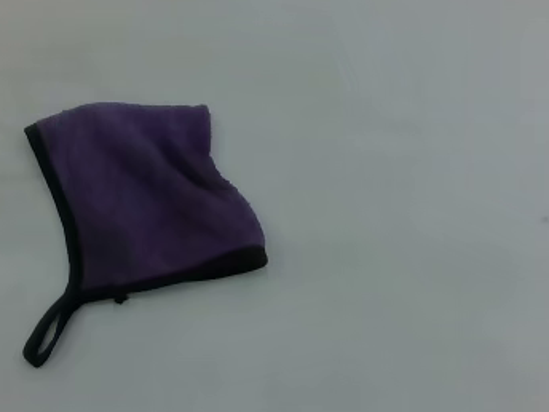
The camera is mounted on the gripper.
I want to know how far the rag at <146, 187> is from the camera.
56.1 cm.
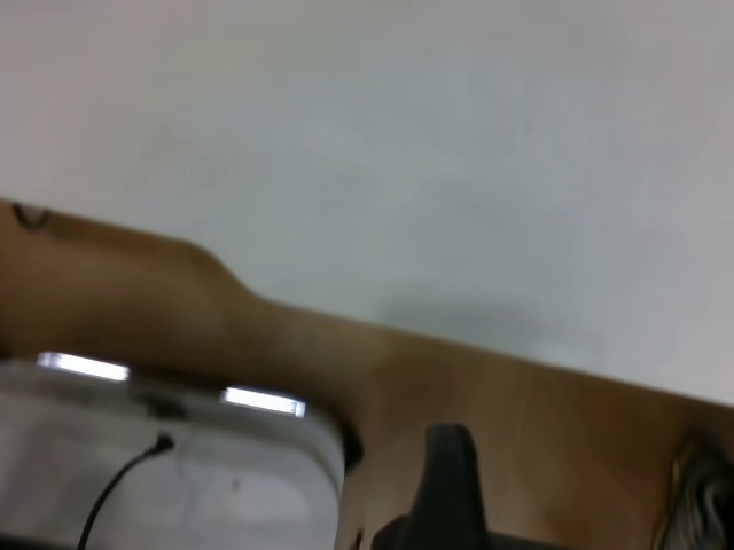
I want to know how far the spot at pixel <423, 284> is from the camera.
44.6 cm.
